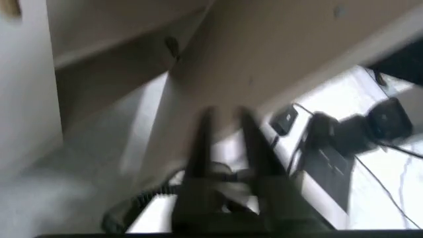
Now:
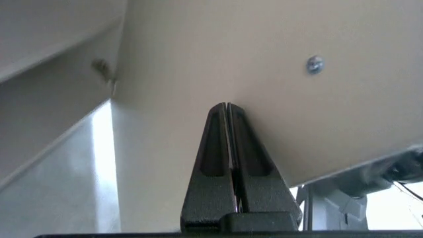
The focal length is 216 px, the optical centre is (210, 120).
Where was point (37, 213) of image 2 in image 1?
[99, 149]
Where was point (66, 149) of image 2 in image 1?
[126, 105]
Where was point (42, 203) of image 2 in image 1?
[103, 143]
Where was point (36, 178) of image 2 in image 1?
[101, 122]
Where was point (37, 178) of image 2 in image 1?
[102, 122]
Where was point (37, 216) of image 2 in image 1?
[99, 152]
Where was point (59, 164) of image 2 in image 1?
[119, 116]
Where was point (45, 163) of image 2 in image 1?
[109, 112]
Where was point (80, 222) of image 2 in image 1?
[128, 166]
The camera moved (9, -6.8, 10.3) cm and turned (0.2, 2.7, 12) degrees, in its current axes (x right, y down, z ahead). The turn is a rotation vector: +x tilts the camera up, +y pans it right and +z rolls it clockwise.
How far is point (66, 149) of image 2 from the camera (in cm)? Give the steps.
Match in image 1: (126, 105)
Lens distortion: small
Without the rotation = (126, 105) rotated by (-0.2, -2.7, -12) degrees = (113, 125)
Parallax in x = 113 − 66 = 47 px
Pixels from centre = 113 − 210 = -97 px
Depth = (focal length × move right − pixels from centre × move ahead) ÷ parallax = (216 × 9 − (-97) × 10.3) ÷ 47 = (1944 − (-999.1)) ÷ 47 = 2943.1 ÷ 47 = 62.6 cm
